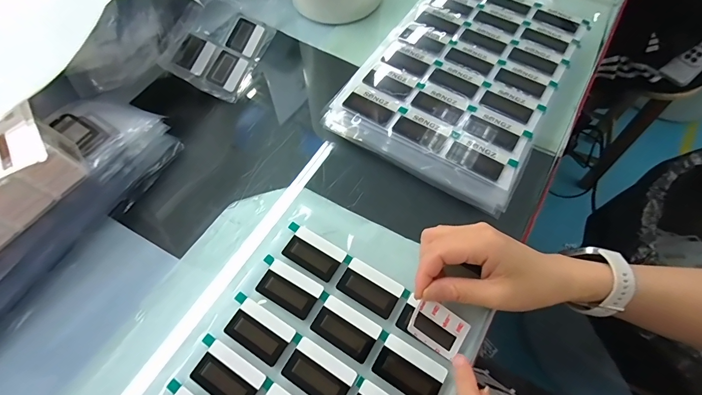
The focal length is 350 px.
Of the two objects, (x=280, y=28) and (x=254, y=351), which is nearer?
(x=254, y=351)

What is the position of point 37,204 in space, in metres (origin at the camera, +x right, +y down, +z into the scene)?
(-0.265, 0.006, 0.294)

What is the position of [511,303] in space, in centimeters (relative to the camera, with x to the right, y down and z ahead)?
(12.4, 8.2, 26.8)

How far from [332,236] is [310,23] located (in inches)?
12.90

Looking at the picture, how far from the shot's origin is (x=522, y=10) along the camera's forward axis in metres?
0.45

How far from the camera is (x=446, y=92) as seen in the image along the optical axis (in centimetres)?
38.3

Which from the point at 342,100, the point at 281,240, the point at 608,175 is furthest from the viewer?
the point at 608,175

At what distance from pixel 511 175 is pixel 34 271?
45.6 centimetres

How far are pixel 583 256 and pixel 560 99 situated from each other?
0.622 feet

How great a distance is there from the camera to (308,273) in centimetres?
32.2

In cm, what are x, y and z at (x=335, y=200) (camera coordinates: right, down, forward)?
(-1.6, 0.3, 36.6)

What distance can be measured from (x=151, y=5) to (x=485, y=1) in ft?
1.31

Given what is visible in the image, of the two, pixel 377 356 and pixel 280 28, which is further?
pixel 280 28

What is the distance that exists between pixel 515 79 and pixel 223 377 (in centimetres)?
41.5

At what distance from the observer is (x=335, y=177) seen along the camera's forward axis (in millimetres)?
374

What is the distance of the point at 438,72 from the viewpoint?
1.300ft

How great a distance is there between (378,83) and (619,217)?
0.56m

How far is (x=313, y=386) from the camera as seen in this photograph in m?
0.28

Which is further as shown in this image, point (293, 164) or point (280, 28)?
point (280, 28)

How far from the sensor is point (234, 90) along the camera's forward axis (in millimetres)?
428

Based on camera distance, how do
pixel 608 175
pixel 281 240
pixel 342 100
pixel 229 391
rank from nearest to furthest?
pixel 229 391, pixel 281 240, pixel 342 100, pixel 608 175

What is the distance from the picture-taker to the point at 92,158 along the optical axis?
0.33 m

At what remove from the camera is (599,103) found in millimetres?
1168
